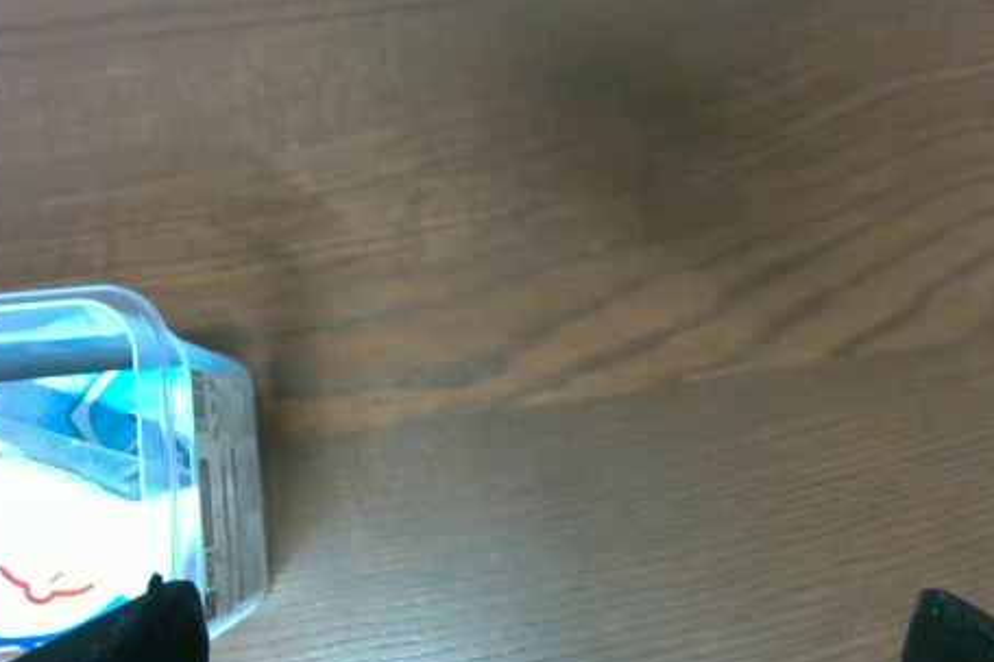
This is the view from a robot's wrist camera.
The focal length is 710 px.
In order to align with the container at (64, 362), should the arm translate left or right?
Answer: The container at (64, 362)? left.
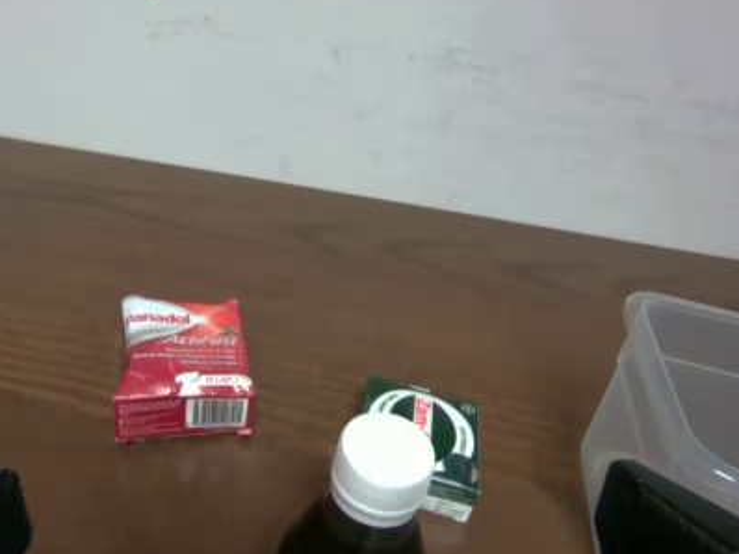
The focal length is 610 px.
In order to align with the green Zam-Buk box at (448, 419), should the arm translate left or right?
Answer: The green Zam-Buk box at (448, 419)? right.
